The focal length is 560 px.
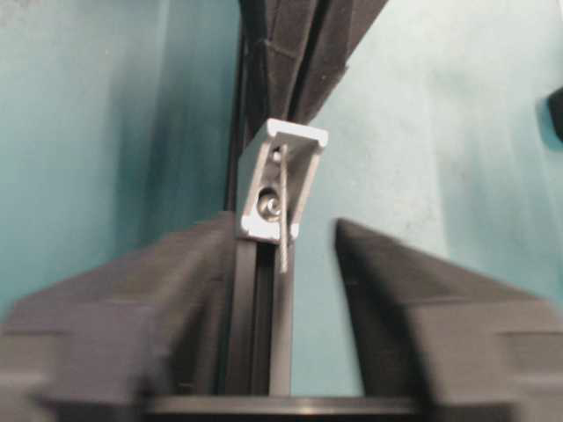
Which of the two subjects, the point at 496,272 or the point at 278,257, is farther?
the point at 278,257

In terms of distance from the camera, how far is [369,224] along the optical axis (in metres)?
0.243

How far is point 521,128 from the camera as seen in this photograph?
12.10 inches

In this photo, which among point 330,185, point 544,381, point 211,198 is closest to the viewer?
point 544,381

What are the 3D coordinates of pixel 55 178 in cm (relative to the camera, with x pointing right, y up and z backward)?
(-7.7, 1.0, -19.8)

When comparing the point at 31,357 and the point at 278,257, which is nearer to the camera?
the point at 31,357

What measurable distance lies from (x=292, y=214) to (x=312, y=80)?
0.042 meters

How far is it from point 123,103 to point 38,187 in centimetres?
4.8

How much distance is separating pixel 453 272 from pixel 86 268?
76 mm

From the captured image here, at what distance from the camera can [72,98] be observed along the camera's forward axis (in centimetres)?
21.2

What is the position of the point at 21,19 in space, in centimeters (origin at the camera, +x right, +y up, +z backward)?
(-9.8, 7.3, -21.6)

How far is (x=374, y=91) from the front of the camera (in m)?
0.275

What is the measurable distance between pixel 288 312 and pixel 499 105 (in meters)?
0.200

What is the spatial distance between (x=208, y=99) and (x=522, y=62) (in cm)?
20.4

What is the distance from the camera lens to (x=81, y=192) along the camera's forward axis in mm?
199

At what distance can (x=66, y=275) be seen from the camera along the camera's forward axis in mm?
113

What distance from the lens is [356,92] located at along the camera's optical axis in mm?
270

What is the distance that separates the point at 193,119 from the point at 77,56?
51 millimetres

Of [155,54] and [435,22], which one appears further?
[435,22]

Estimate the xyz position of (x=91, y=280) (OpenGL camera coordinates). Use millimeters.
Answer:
(-38, -15, -116)

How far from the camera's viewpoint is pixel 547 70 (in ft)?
1.106

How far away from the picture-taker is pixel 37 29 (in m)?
0.217

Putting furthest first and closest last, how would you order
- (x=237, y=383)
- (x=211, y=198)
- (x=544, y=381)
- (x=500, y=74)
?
(x=500, y=74), (x=211, y=198), (x=237, y=383), (x=544, y=381)
